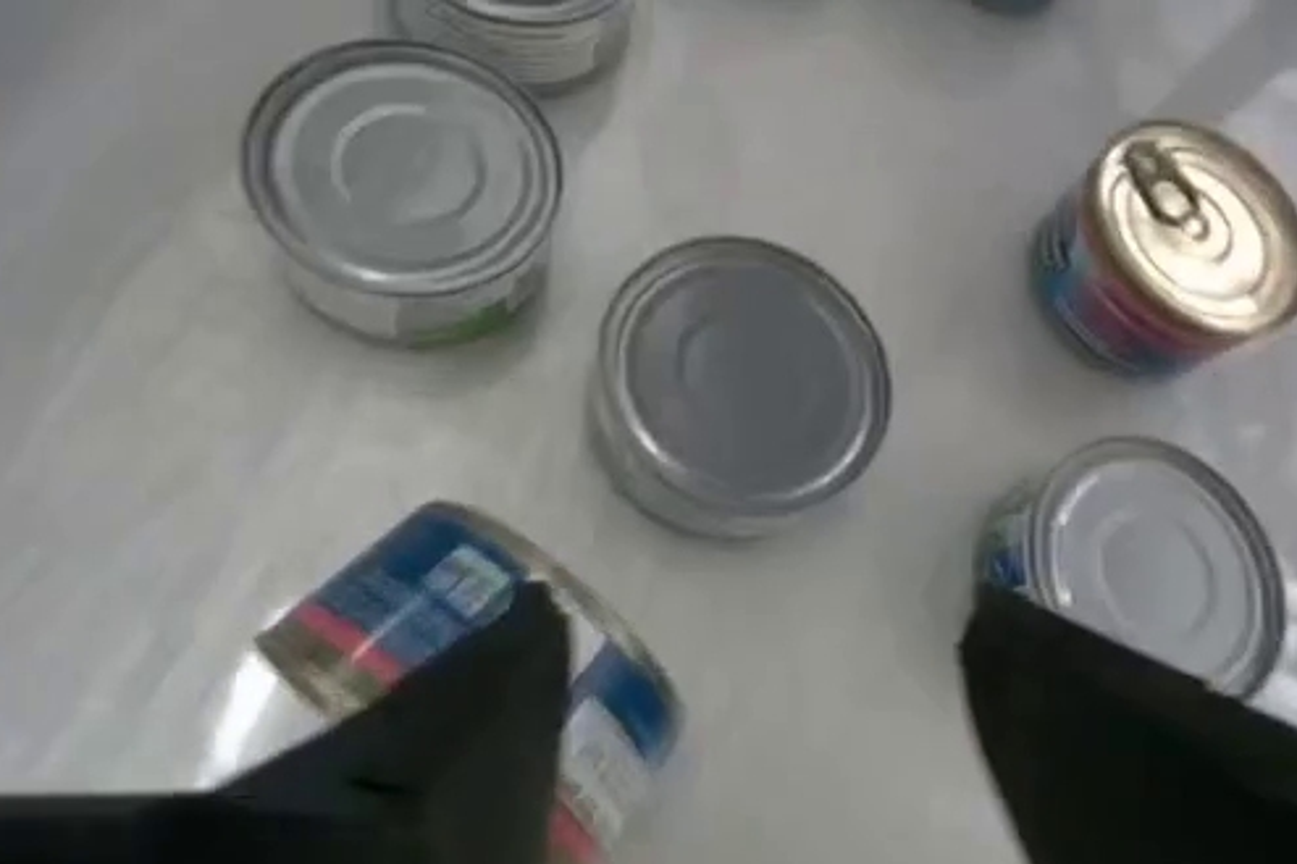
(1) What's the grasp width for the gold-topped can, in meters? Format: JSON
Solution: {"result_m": 0.076}
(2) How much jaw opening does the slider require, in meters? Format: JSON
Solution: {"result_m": null}
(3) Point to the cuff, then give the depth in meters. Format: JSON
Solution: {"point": null, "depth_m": null}
